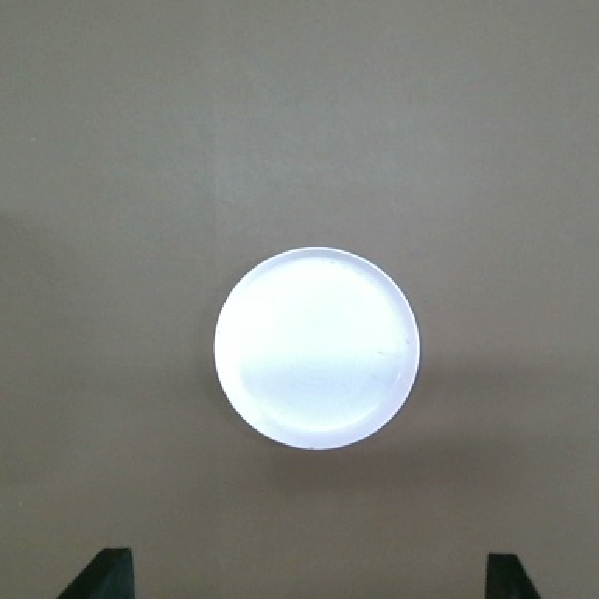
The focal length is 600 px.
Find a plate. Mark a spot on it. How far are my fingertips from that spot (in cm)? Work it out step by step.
Where the fingertips would meet: at (315, 567), depth ≈ 16.4 cm
Plate: at (315, 341), depth ≈ 56.2 cm
Ahead = object depth − fingertip depth = 56.2 − 16.4 = 39.8 cm
Right of the fingertips ≈ -2.7 cm
Down from the fingertips ≈ -6.6 cm
Straight-line distance = √(ahead² + right² + down²) = √(39.8² + (-2.7)² + (-6.6)²) = 40.4 cm
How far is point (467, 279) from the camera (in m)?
0.56
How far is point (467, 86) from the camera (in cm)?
53.2
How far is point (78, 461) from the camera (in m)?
0.57
